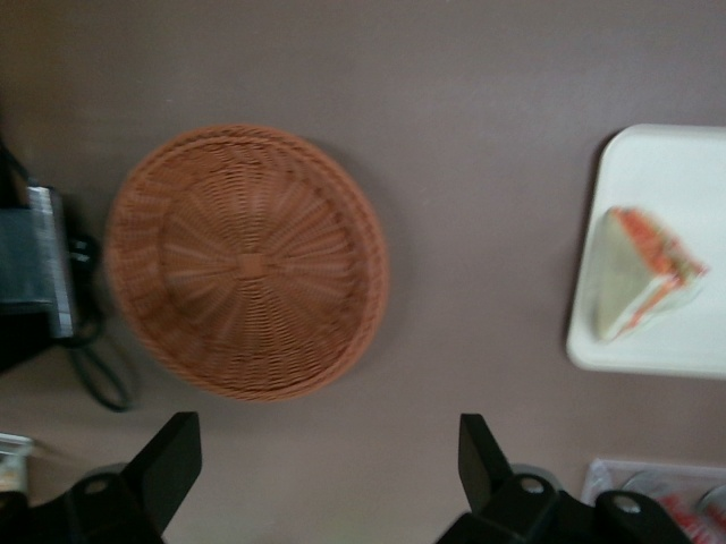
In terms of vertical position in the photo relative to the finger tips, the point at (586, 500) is further down.
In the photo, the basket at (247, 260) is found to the left of the gripper.
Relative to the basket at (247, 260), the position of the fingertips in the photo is lower.
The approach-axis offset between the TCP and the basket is 33.4 centimetres.
